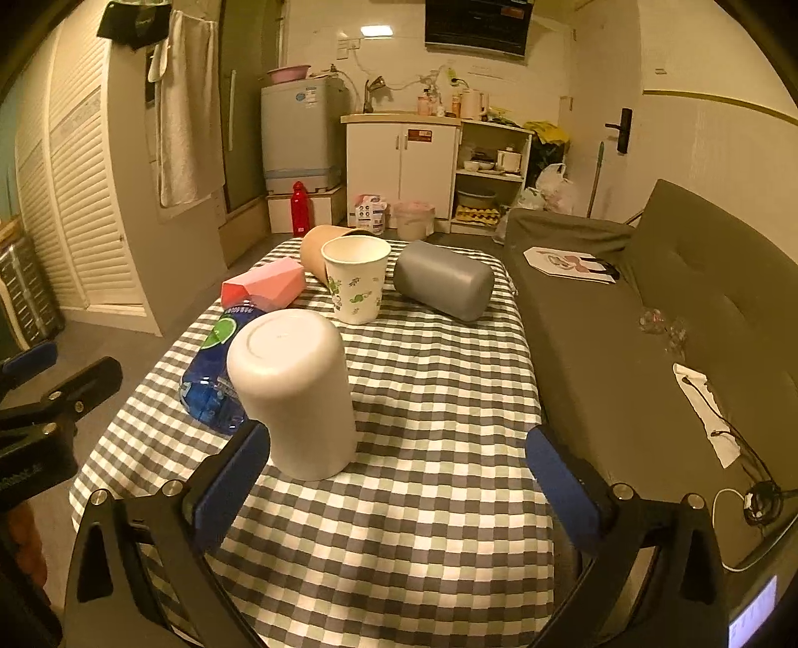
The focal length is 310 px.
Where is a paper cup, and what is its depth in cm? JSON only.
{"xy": [355, 261], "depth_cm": 28.6}
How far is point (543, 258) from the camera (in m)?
1.002
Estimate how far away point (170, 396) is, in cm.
24.0
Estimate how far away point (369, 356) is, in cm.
30.0
